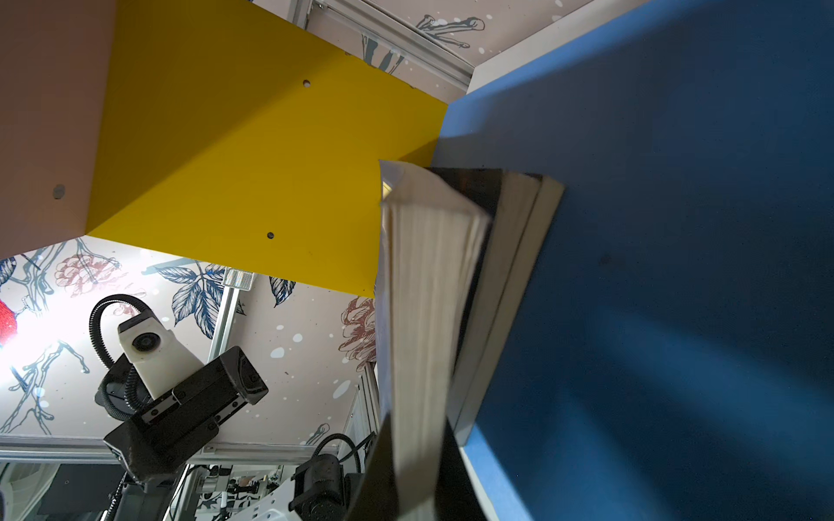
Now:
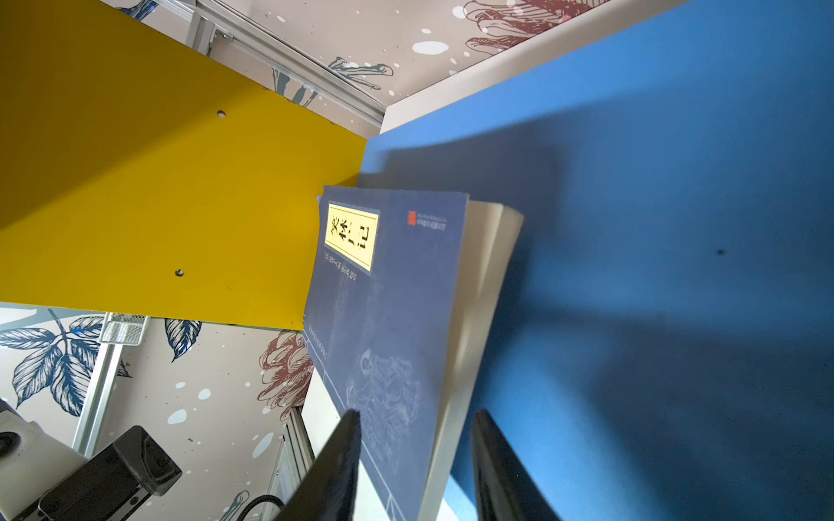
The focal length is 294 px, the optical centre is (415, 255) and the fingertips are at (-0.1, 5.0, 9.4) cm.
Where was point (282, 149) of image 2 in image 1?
[361, 117]
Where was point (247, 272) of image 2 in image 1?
[325, 239]
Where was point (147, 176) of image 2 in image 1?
[246, 147]
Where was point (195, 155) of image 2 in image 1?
[284, 125]
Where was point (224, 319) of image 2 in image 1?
[306, 281]
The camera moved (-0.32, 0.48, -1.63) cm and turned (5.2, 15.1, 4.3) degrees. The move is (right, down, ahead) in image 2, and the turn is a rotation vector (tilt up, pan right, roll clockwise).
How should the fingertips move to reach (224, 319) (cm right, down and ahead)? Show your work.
Match in image 1: (306, 281)
Lens distortion: small
With the camera's turn undone = (306, 281) rotated by (-5.2, -15.1, -4.3) degrees = (207, 327)
Disparity in x = 207 - 224 = -17 px
Pixels from centre = 207 - 415 = -208 px
Depth = (focal length * move right - pixels from centre * move ahead) / disparity = (294 * (-0.32) - (-208) * (-1.63)) / (-17) = (-94.08 - 339.04) / (-17) = -433.12 / (-17) = 25.5 cm
Right of the camera ≈ -16.6 cm
Down from the camera ≈ 5.2 cm
Offset = (right, down, depth) - fingertips = (-16.6, 5.2, 25.5) - (-0.1, 5.0, 9.4) = (-16.5, 0.2, 16.1) cm
Between the fingers? no
